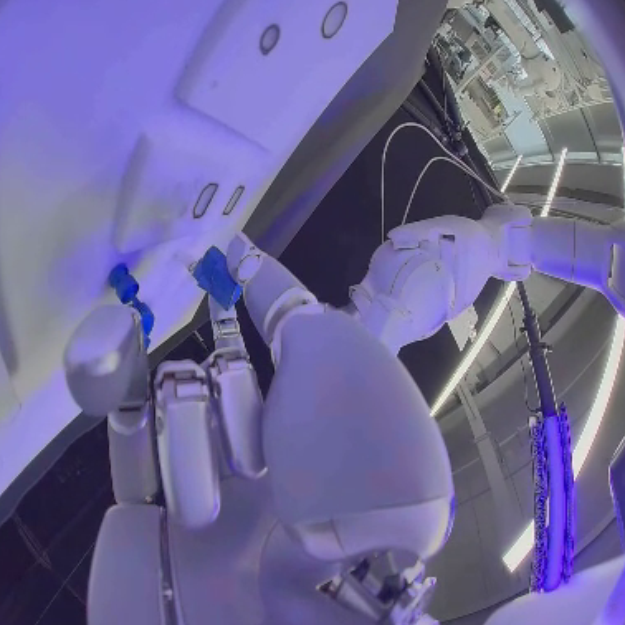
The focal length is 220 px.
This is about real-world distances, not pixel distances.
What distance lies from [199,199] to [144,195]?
45 mm

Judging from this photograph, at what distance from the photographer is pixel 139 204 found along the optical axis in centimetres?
8.3

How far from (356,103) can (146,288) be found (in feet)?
0.96

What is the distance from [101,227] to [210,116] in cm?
6.7

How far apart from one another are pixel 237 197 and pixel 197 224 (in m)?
0.04

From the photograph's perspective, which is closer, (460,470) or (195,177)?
(195,177)

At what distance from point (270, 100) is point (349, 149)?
360 mm

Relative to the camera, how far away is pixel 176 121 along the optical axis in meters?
0.07

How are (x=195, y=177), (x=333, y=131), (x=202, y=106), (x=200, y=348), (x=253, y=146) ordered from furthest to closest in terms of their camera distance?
(x=200, y=348)
(x=333, y=131)
(x=253, y=146)
(x=195, y=177)
(x=202, y=106)

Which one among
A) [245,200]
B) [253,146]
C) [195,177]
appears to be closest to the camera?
[195,177]

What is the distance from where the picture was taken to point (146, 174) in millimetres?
76

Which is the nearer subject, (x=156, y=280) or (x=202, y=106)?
(x=202, y=106)

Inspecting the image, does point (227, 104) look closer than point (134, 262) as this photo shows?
Yes

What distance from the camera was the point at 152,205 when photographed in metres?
0.09

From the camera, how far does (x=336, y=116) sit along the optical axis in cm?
23.1

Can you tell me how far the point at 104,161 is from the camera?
55mm

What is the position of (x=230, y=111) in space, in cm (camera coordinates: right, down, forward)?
(-3.9, -8.5, 9.4)

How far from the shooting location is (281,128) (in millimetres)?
151

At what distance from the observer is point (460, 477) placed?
214.7 cm

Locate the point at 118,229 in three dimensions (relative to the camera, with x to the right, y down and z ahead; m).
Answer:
(-0.093, -0.036, 0.080)

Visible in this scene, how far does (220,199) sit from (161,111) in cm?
8.5

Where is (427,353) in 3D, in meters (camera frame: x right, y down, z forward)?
(0.603, 0.157, 1.084)

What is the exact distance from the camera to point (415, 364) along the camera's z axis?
3.521ft
